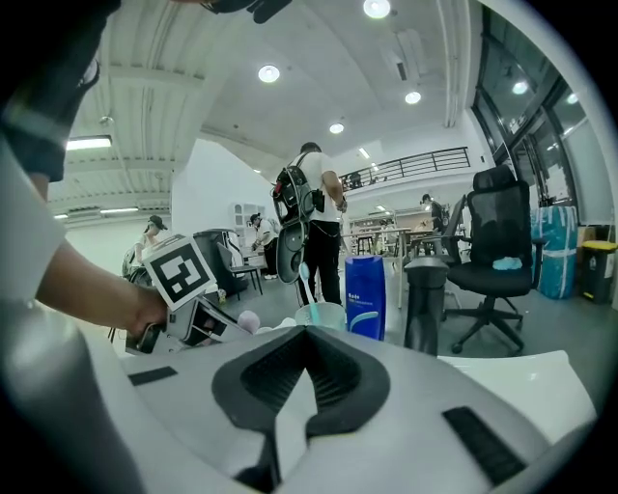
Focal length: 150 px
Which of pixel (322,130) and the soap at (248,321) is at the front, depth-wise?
Looks like the soap at (248,321).
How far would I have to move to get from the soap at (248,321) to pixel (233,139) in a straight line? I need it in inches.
Somewhere around 255.3 inches.
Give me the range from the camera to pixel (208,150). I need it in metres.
2.526 metres or so.
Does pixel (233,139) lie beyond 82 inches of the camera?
yes
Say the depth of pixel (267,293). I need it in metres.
Close to 2.112 metres.
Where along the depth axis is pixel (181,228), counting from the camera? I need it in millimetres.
About 1909 millimetres from the camera.
